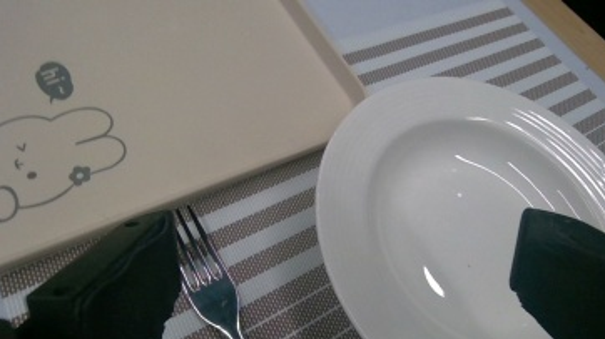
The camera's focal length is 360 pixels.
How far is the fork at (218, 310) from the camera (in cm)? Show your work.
Actual size ≈ 1.9 cm
Endpoints: (202, 319), (237, 300)
Apparent size = √((237 - 202)² + (319 - 300)²) = 40 px
Distance from the camera = focal length · actual size / apparent size = 360 · 1.9 / 40 = 17.1 cm
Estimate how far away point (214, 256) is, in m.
0.20
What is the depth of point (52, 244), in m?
0.18
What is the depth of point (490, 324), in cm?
20.4
